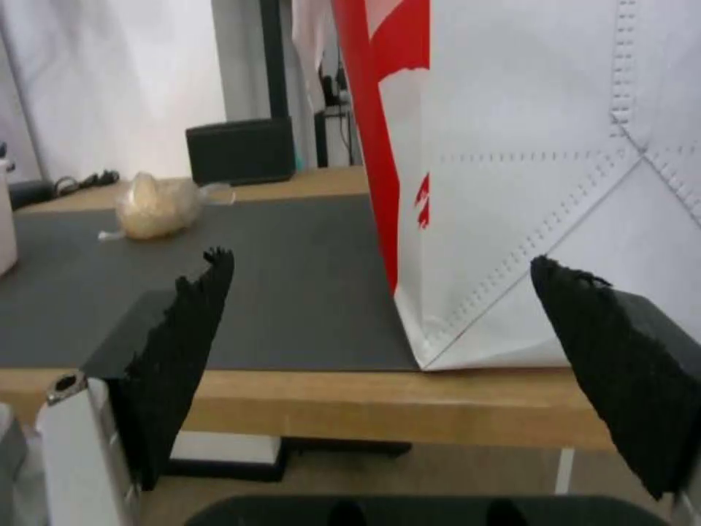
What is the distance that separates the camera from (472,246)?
0.195 meters

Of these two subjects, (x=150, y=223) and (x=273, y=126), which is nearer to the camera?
(x=150, y=223)

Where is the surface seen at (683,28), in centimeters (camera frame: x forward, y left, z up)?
(15.6, -14.5, 7.8)

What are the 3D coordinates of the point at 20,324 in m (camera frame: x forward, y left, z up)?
(0.337, 0.317, -0.042)

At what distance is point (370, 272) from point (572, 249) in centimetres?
18.5

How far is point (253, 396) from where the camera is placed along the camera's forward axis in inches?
8.58

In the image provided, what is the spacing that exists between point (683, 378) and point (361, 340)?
0.634ft

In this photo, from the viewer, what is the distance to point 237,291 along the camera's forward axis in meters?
0.337

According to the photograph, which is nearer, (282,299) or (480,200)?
(480,200)

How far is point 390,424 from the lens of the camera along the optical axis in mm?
206

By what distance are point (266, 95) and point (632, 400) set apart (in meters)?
1.140

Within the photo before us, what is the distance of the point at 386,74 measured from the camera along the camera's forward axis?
7.67 inches

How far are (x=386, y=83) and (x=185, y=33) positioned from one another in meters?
0.821

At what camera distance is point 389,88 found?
19.5 centimetres

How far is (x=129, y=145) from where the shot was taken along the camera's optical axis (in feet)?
3.012

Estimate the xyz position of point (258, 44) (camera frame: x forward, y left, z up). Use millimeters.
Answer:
(1030, 275, 481)

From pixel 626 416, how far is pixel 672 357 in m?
0.016

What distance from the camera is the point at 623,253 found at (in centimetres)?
18.2

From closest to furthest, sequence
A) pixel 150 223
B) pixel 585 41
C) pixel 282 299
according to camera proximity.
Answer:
pixel 585 41 → pixel 282 299 → pixel 150 223

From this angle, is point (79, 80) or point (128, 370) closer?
point (128, 370)

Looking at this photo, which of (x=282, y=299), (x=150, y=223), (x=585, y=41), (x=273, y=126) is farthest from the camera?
(x=273, y=126)

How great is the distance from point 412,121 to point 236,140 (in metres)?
0.609

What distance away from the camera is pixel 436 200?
0.637 feet
